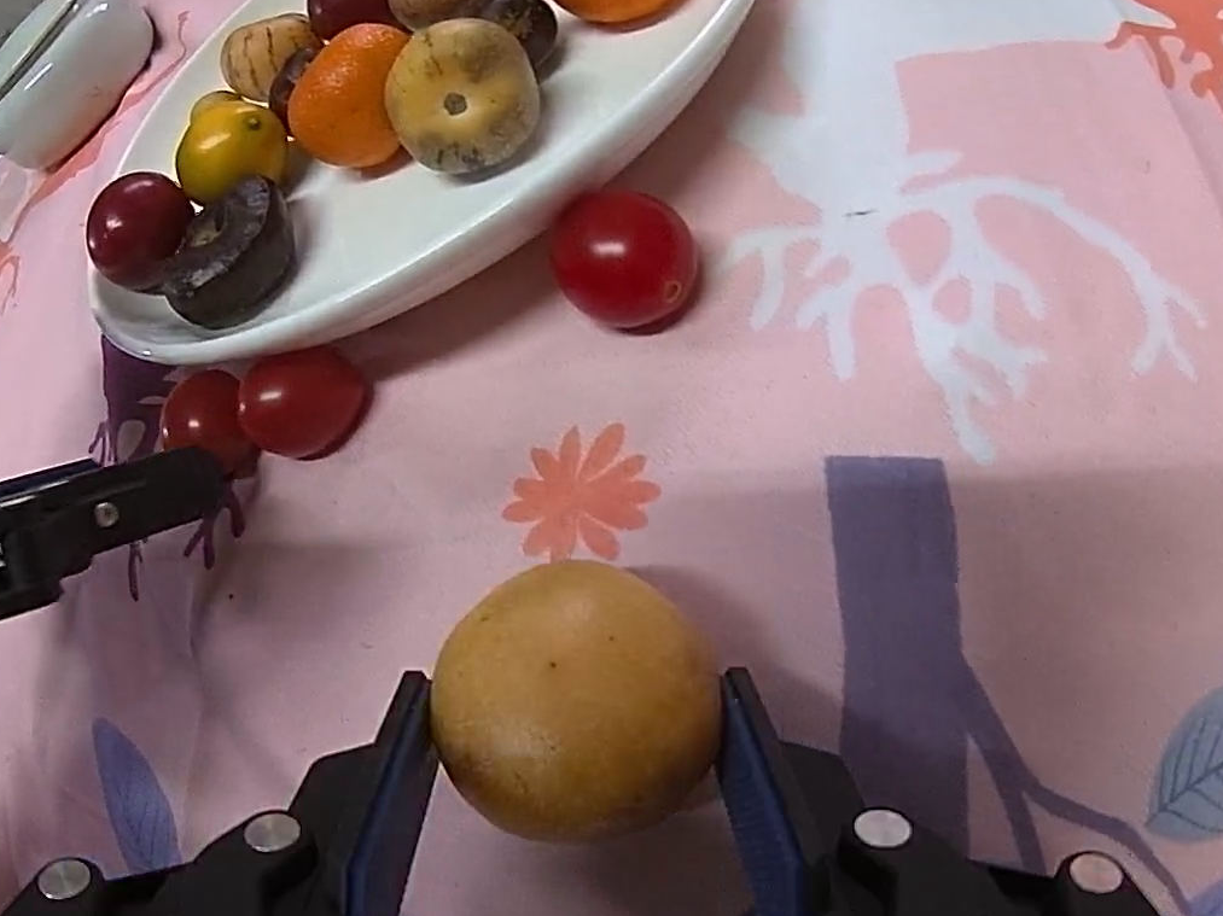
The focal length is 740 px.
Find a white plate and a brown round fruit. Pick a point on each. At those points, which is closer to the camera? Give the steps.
White plate: pixel (587, 141), depth ≈ 13.6 cm
Brown round fruit: pixel (574, 692), depth ≈ 10.2 cm
Comparison: 10.2 < 13.6
Closer to the camera: brown round fruit
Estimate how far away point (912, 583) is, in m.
0.125
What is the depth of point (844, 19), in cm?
16.7
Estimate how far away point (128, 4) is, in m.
0.343
